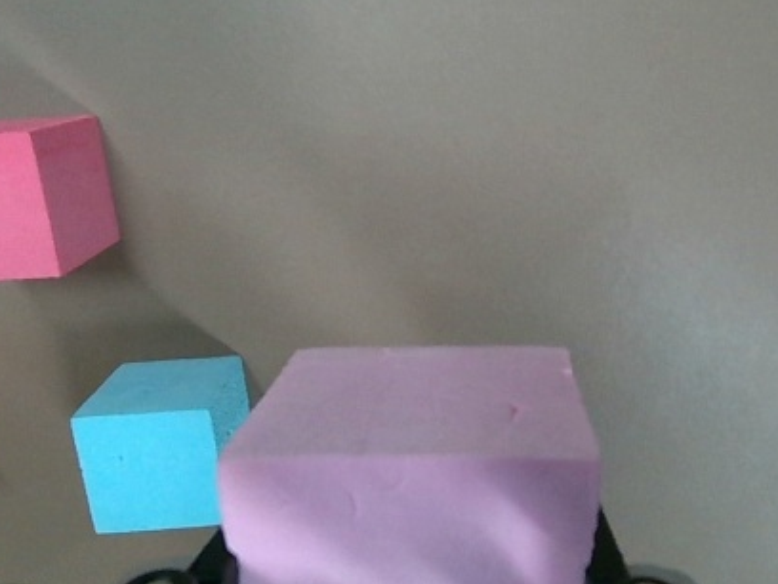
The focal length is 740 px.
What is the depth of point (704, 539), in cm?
42.1
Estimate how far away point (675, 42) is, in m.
0.34
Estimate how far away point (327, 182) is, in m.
0.35
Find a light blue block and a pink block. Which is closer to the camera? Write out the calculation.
Light blue block: at (151, 432), depth: about 32.2 cm
Pink block: at (410, 489), depth: about 11.9 cm
Comparison: 11.9 < 32.2
Answer: pink block
